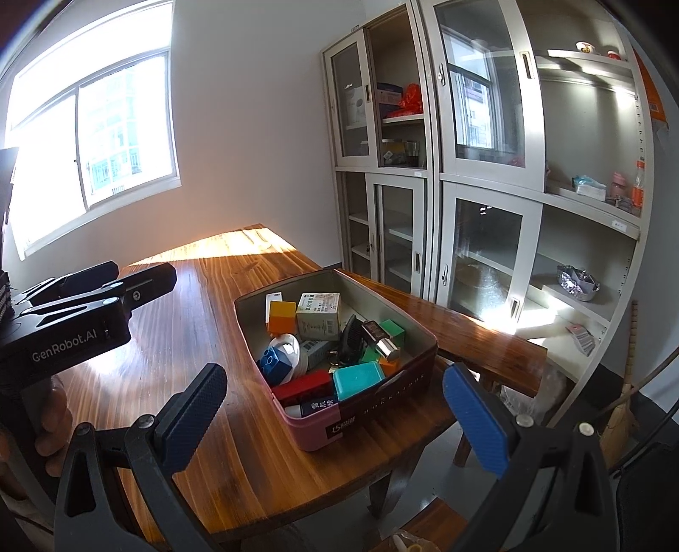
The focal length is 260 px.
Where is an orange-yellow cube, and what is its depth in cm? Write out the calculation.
Location: (281, 316)
Edge pixels: (281, 301), (281, 334)
Size in pixels = 334 - 301 = 33 px
Real size ~ 4.0 cm
Depth = focal length * real size / size in pixels = 260 * 4.0 / 33 = 31.5 cm
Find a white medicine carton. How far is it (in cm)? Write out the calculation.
Location: (318, 314)
Edge pixels: (318, 292), (318, 340)
Size in pixels = 340 - 292 = 48 px
Real size ~ 5.9 cm
Depth = focal length * real size / size in pixels = 260 * 5.9 / 48 = 32.0 cm
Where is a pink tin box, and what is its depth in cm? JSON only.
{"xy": [374, 407], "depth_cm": 23.2}
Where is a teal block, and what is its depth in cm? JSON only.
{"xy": [359, 379], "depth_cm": 24.4}
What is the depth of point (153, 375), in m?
0.311
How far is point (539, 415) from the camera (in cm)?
71.2
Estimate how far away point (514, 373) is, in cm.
60.0
